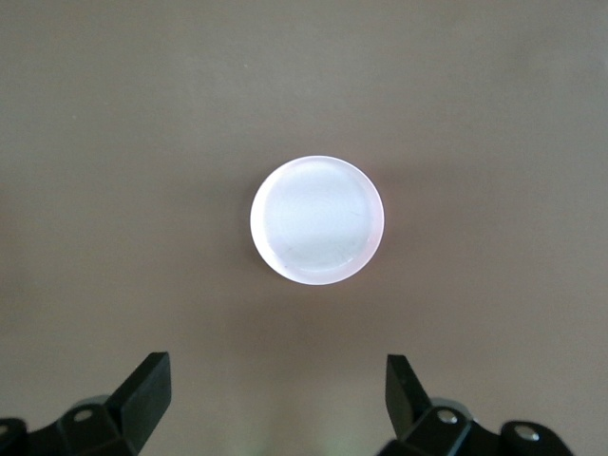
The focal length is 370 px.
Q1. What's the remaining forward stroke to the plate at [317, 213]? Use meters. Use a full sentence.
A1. Looking down the gripper's axis, the fingertips are behind the plate at [317, 213] by 0.368m.

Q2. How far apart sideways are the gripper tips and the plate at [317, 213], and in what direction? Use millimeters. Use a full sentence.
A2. The off-center distance of the plate at [317, 213] from the gripper centerline is 30mm to the right.

